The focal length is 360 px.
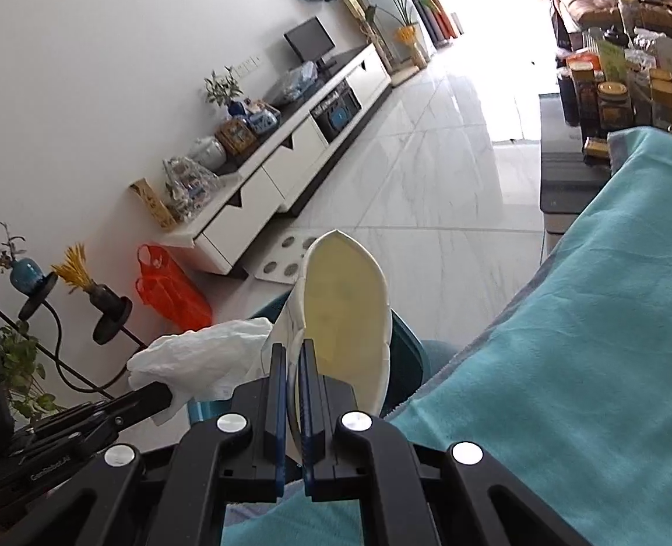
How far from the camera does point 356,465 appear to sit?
7.1 centimetres

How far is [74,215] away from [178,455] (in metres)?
1.623

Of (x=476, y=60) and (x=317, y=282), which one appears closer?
(x=317, y=282)

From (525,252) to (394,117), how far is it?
1447 millimetres

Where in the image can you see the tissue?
(204, 364)

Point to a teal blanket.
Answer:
(607,329)

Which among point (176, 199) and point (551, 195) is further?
point (176, 199)

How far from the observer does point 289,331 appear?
13.1cm

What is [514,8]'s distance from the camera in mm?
2328

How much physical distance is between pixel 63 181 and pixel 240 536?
1.613 m

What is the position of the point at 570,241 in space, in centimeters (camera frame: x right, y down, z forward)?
(14.5, -1.8, 18.6)

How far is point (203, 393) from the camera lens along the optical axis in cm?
21.8

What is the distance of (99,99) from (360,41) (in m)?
2.188

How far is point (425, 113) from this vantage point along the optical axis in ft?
6.507

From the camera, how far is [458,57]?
2418 millimetres

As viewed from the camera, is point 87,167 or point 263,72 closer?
point 87,167

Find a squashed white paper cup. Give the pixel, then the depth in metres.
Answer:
(344,312), 0.153 metres

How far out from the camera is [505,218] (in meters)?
1.174

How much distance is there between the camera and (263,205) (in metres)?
1.619

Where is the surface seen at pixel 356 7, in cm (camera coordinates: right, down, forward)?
(23.8, -206.0, 224.2)
